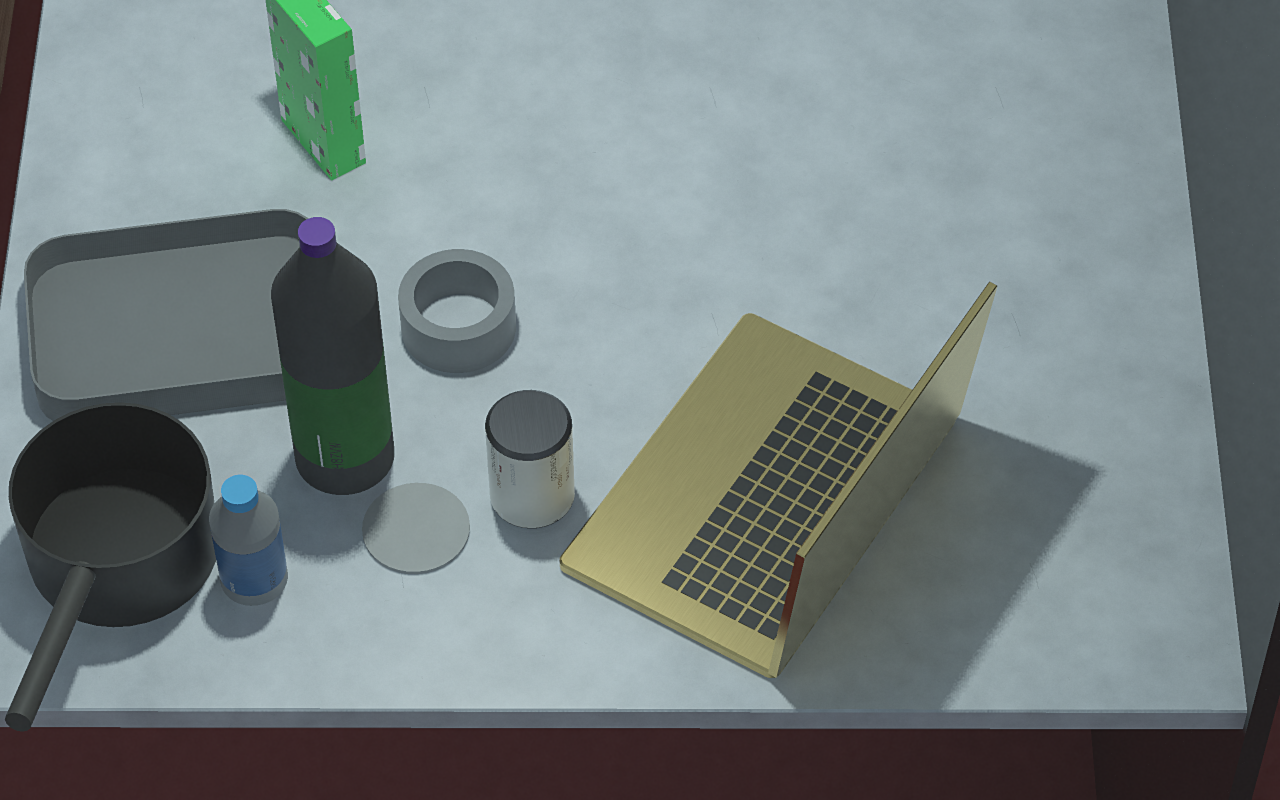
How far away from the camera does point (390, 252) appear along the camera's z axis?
3220mm

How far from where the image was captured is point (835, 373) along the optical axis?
122.85 inches

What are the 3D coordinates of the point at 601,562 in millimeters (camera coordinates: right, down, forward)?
(-33, 139, 3002)

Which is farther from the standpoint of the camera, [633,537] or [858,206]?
[858,206]

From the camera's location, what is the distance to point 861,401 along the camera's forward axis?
3.101m

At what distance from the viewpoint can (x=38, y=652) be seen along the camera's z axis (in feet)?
9.295

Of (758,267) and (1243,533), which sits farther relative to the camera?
(758,267)

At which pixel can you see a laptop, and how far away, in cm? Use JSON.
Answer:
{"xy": [768, 487], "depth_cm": 304.7}

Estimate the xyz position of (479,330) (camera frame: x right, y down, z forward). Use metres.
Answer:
(-0.142, -0.062, 3.106)

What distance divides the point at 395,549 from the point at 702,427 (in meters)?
0.293

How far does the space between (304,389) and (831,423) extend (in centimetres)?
47.3

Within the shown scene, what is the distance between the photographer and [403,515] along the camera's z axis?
3042mm

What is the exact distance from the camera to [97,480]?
3.066 metres

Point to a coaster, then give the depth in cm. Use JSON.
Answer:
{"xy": [416, 528], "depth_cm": 303.4}

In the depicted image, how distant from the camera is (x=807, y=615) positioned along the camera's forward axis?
2.919 meters

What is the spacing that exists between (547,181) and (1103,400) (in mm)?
560

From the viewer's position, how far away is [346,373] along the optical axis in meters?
2.922

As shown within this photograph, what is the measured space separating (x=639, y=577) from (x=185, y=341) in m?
0.486

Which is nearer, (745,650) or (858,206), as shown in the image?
(745,650)
